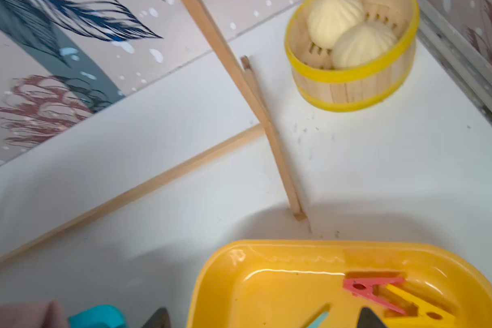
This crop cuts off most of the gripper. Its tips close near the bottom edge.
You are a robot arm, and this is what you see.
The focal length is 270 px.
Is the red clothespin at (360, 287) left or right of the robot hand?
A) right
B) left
A

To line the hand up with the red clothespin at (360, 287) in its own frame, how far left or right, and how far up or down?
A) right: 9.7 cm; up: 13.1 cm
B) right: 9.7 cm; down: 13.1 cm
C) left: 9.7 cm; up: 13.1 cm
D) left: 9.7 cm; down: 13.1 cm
B

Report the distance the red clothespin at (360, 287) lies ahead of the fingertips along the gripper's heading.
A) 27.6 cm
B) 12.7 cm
B

